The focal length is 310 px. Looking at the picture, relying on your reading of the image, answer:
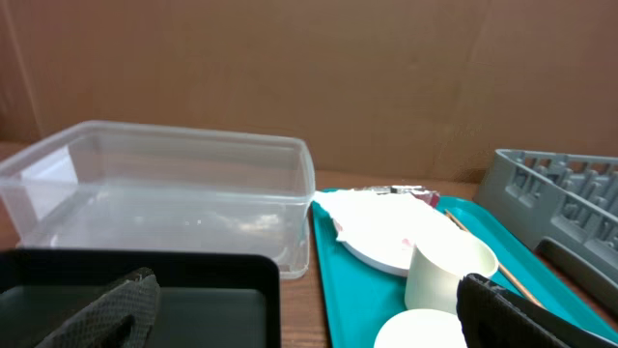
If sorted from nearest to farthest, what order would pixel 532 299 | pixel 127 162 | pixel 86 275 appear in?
pixel 86 275, pixel 532 299, pixel 127 162

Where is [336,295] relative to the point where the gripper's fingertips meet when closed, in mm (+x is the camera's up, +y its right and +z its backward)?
(-97, 30, -244)

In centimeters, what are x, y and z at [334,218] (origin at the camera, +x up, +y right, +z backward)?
(-5.8, 3.2, -41.3)

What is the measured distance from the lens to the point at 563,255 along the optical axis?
17.00 inches

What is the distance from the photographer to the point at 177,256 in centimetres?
30.9

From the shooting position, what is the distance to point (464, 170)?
2.199ft

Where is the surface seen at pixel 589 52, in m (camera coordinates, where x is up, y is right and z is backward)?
(0.225, 0.514, -0.571)

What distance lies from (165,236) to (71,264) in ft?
0.28

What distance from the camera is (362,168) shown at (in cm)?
65.4

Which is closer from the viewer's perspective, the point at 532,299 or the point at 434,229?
the point at 434,229

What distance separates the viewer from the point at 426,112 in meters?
0.61

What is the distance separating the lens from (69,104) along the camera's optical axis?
1.865ft

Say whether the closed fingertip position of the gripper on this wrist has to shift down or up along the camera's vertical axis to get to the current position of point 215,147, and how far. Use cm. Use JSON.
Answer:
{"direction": "up", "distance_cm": 7.4}

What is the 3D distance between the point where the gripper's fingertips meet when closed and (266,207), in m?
0.23

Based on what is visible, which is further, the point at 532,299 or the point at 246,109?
the point at 246,109

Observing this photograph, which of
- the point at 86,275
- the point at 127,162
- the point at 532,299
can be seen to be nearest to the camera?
the point at 86,275

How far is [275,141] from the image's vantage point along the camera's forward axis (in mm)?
459

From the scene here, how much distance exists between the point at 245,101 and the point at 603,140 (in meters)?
0.74

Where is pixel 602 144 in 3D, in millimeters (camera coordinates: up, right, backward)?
(65, 620, -659)

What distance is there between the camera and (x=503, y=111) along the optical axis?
613mm

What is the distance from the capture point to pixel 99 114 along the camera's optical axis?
22.79 inches

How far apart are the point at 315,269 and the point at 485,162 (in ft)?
1.60

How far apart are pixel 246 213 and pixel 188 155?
0.639 feet

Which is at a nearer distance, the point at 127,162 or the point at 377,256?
the point at 377,256

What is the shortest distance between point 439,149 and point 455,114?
7.5 centimetres

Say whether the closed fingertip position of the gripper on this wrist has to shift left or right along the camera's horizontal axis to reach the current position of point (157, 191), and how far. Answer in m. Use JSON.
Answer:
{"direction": "left", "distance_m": 0.144}

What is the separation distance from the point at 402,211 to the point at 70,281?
1.274ft
